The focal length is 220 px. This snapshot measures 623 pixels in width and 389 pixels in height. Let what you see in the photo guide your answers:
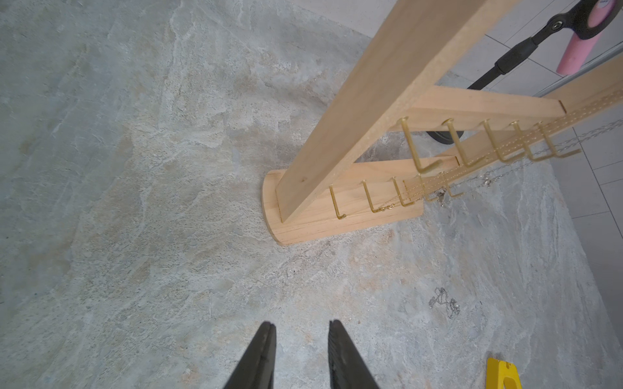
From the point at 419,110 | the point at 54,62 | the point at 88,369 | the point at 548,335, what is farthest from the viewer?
the point at 548,335

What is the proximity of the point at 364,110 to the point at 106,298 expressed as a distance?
9.65 inches

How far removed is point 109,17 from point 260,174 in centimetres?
24.8

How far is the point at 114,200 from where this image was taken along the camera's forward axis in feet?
0.683

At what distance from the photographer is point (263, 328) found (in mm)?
89

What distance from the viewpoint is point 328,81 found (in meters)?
0.355

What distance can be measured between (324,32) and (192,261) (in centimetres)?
40.8

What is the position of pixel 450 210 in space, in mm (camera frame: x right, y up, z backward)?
(250, -11, -368)

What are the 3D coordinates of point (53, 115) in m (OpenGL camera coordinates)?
(-0.241, 0.081, -0.211)

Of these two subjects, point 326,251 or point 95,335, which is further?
point 326,251

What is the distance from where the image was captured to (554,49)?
1.607 ft

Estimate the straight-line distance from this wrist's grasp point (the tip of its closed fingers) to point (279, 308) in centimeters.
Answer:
14.9

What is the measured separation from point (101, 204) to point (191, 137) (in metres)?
0.104

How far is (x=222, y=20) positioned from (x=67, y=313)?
1.206 ft

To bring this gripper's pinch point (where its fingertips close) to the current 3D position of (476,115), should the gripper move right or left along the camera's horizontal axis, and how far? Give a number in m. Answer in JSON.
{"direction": "right", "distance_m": 0.112}

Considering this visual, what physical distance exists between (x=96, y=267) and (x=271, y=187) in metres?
0.173

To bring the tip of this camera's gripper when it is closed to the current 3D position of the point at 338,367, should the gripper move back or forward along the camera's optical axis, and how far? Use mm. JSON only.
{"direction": "back", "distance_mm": 28}

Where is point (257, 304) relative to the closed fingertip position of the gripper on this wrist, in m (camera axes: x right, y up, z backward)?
(-0.047, -0.048, -0.130)

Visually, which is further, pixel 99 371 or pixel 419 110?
pixel 99 371

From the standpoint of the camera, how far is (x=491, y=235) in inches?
15.21

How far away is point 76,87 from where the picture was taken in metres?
0.225

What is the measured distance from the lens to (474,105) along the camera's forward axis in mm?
136

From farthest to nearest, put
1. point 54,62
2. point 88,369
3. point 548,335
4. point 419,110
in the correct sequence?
point 548,335
point 54,62
point 88,369
point 419,110

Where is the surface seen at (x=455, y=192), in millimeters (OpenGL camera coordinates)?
(271, 19, -386)

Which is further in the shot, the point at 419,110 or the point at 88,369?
the point at 88,369

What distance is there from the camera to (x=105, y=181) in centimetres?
21.0

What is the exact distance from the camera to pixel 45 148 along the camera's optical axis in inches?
7.92
